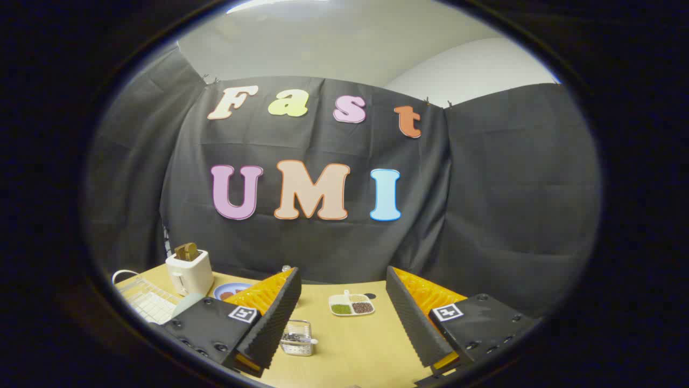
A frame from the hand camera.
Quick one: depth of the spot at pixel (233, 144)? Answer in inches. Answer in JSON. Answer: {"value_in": 29.1}
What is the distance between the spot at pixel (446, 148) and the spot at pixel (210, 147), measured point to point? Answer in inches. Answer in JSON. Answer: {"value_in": 56.0}
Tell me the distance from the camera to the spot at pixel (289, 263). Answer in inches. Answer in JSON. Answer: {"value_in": 30.6}
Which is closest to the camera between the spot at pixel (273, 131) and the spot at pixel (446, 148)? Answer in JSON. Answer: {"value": "spot at pixel (273, 131)"}
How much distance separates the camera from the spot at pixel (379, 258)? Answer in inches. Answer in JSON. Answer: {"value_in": 33.2}
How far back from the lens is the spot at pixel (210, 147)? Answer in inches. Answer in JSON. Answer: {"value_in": 27.6}
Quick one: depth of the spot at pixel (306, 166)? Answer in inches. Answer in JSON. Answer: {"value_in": 32.7}
